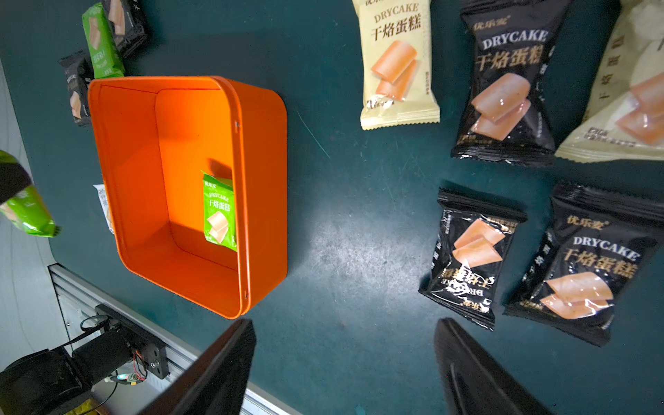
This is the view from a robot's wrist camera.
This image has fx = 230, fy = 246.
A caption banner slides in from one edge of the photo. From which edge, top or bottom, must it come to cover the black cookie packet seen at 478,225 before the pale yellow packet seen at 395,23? bottom
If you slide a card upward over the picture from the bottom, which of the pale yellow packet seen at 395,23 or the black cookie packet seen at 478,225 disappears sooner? the black cookie packet
